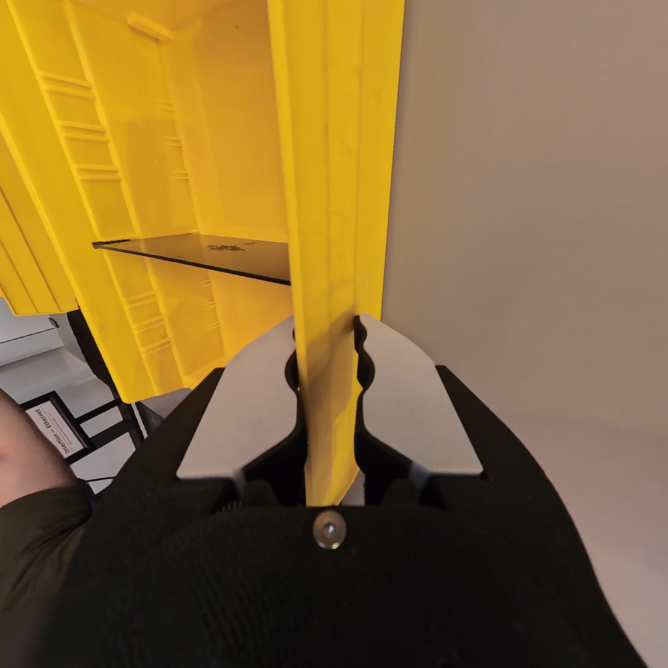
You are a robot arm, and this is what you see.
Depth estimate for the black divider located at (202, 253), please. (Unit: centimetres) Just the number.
17.5

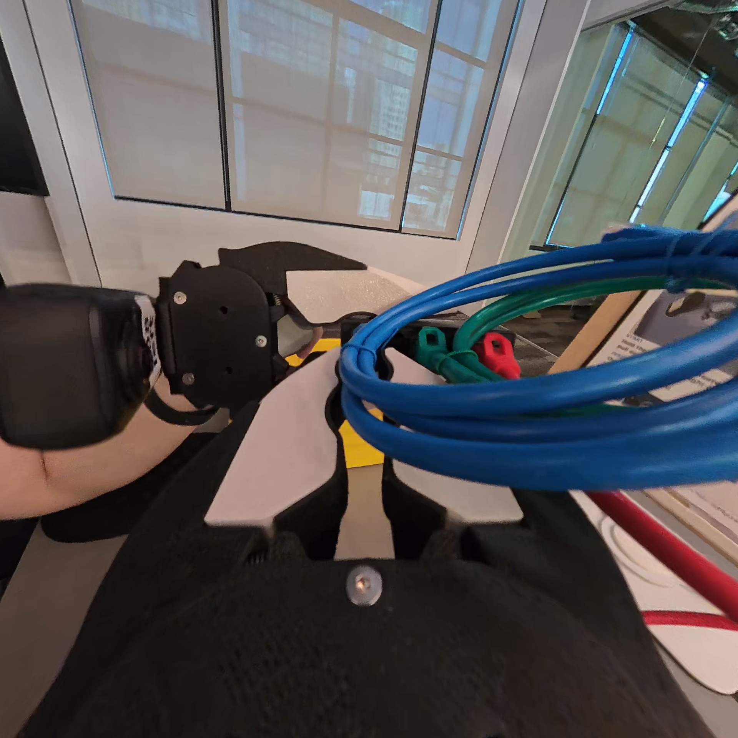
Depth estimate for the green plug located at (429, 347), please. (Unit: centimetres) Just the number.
13.7

